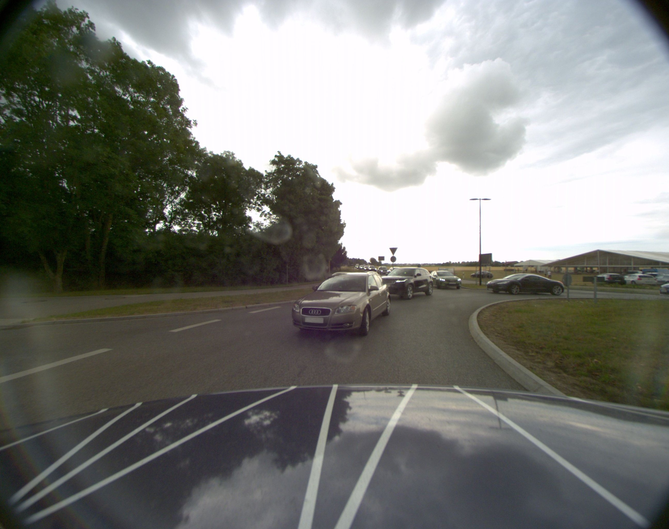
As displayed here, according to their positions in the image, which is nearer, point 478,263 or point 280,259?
point 280,259

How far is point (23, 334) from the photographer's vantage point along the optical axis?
21.3 feet

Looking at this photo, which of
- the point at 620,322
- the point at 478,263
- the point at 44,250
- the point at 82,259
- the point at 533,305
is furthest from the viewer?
the point at 478,263

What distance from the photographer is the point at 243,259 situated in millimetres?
18397

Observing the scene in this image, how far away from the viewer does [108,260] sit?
16289 mm

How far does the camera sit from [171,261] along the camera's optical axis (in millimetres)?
17163

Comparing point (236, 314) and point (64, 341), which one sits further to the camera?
point (236, 314)

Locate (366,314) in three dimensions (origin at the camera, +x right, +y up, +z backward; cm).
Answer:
(70, -110, -545)

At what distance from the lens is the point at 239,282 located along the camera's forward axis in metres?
19.2

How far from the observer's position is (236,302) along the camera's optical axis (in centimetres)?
1163

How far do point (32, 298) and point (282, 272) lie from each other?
570 inches

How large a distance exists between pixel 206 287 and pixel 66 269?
329 inches

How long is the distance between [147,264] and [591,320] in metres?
23.7

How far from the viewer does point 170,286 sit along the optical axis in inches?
685

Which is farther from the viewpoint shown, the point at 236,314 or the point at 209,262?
the point at 209,262

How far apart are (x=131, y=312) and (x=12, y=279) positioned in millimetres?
13222

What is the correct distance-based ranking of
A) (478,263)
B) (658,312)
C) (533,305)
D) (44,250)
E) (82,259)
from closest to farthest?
1. (658,312)
2. (533,305)
3. (44,250)
4. (82,259)
5. (478,263)

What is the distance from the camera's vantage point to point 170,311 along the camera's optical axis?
9.36 meters

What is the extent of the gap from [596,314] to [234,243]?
65.0ft

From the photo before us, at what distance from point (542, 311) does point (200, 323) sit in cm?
1208

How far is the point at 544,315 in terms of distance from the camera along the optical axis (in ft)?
25.5

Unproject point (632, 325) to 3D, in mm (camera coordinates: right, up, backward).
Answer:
(6788, -1323, -5372)

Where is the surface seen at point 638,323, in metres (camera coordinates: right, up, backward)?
(7.02, -1.30, -5.45)
